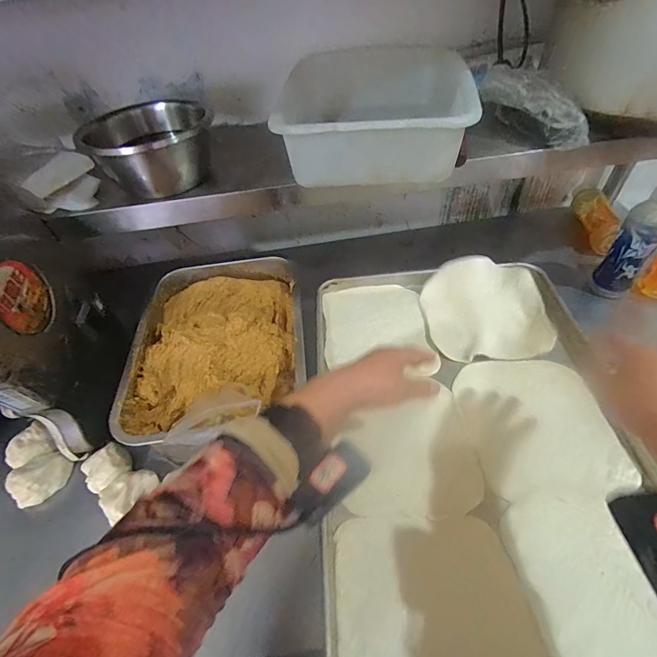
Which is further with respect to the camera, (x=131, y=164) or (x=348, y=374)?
(x=131, y=164)

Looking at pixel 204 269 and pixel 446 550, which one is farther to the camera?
pixel 204 269

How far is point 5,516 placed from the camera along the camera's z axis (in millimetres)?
650

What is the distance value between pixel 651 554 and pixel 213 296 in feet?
2.092

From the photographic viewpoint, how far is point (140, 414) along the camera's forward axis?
526 millimetres

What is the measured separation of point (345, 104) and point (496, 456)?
66.6 centimetres

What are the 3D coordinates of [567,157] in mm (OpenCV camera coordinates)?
(580, -414, 900)

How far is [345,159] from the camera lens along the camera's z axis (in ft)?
1.656

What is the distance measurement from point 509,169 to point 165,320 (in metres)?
0.857

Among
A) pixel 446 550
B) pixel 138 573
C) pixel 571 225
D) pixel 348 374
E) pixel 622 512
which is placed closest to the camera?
pixel 138 573

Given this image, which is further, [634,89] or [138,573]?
[634,89]

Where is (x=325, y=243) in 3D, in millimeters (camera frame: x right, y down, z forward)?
(-9, -231, 1002)

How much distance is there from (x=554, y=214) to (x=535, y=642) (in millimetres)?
937

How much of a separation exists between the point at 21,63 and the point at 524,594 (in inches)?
41.86

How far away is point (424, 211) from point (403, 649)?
874 mm

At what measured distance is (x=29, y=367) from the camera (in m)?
0.459

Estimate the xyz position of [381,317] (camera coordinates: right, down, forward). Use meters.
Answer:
(0.092, -0.020, 0.642)

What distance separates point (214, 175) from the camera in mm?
611

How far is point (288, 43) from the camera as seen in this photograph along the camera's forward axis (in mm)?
695

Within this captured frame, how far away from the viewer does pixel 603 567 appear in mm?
386

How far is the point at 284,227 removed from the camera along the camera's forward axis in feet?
3.122

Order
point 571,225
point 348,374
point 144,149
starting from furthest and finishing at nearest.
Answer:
point 571,225 > point 144,149 > point 348,374

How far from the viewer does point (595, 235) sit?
82.2 cm
